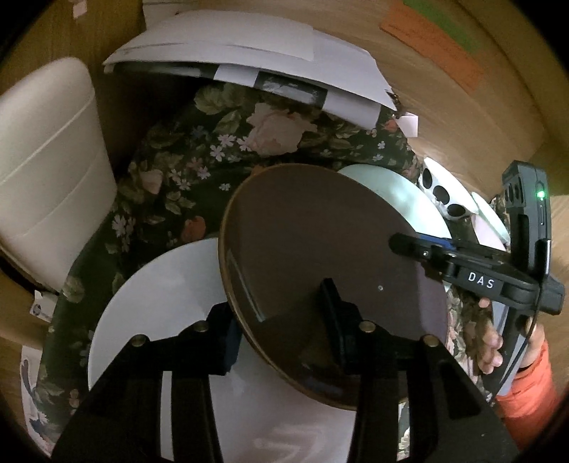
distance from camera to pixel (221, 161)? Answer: 19.1 cm, roughly.
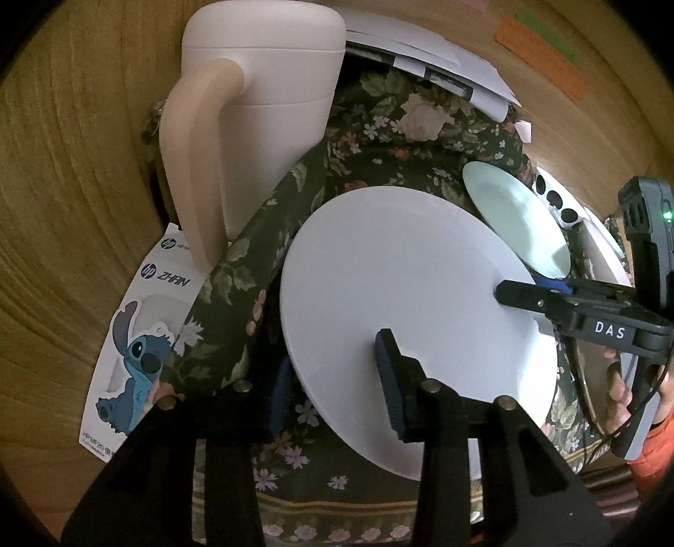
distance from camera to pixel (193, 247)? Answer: 9.6 cm, roughly.
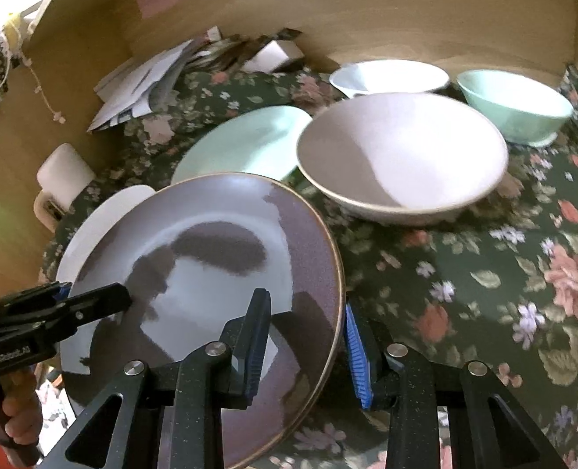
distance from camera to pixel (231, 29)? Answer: 34.1 cm, roughly.
